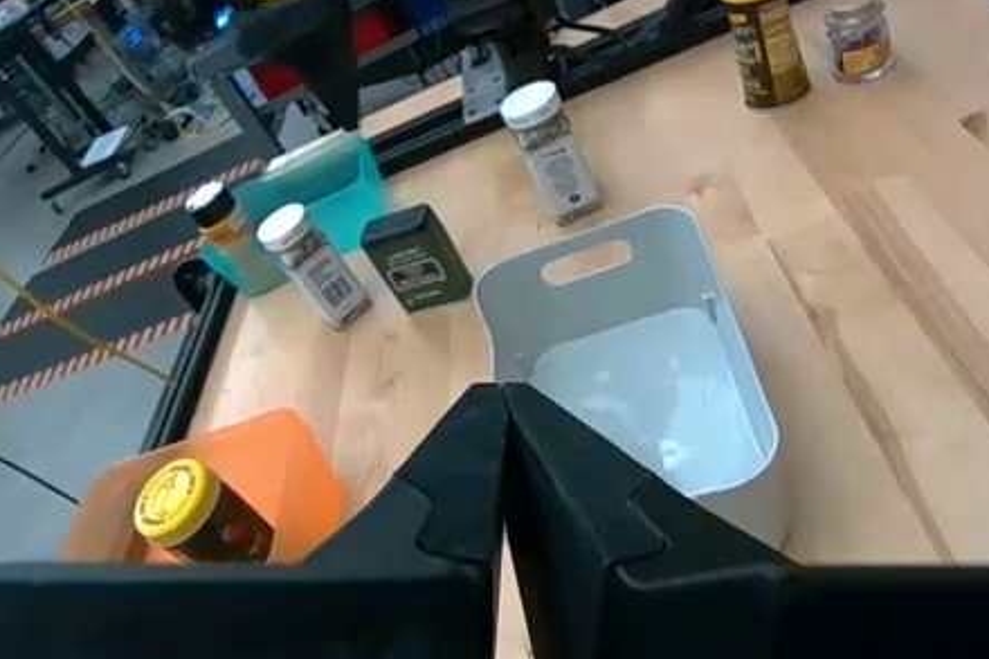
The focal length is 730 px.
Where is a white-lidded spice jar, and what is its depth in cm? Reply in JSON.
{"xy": [531, 109], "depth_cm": 53.6}
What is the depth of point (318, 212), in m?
0.692
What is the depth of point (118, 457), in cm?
217.6
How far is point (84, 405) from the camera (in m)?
2.498
